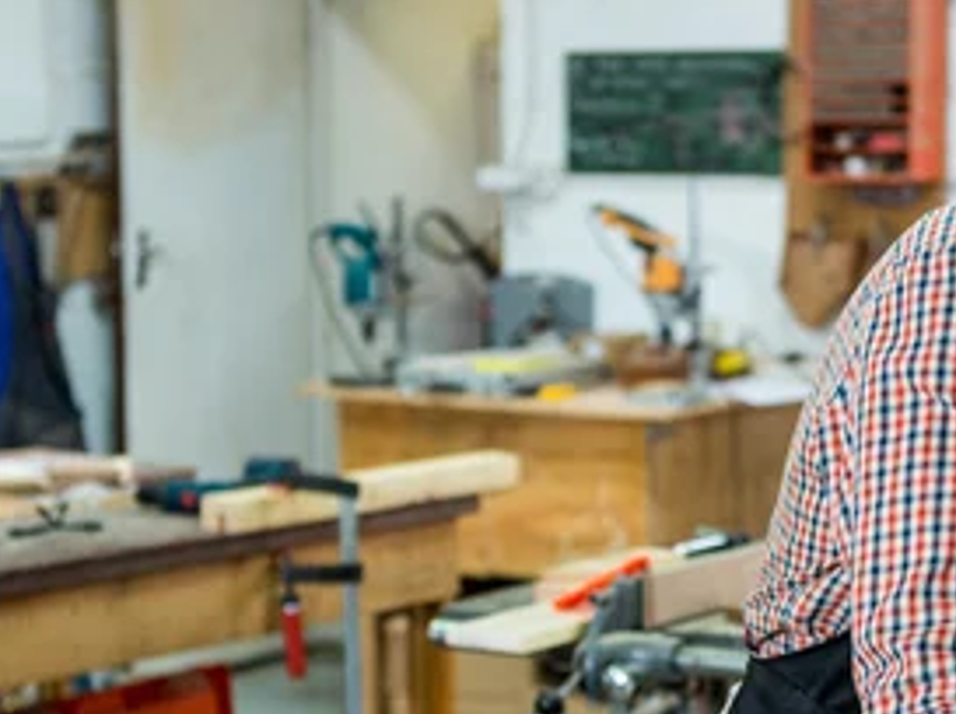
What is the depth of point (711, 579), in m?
3.305
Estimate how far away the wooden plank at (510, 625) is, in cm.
319.1
